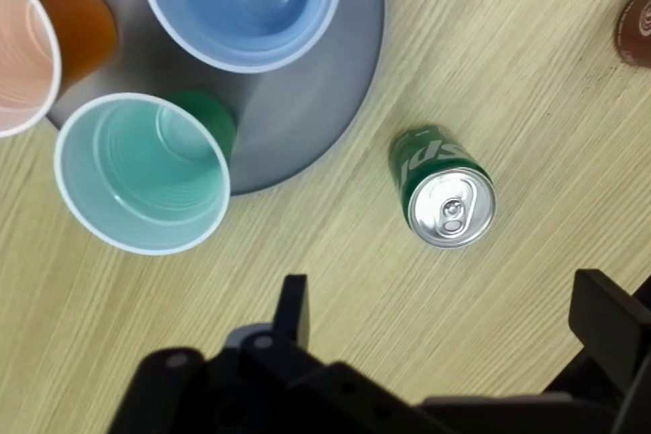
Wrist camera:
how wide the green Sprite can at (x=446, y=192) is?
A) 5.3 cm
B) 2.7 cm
A
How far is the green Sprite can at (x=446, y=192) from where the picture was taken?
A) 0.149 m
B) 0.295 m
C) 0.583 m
B
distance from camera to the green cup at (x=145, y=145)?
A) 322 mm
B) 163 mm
A
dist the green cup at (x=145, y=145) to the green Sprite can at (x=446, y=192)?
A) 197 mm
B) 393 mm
A
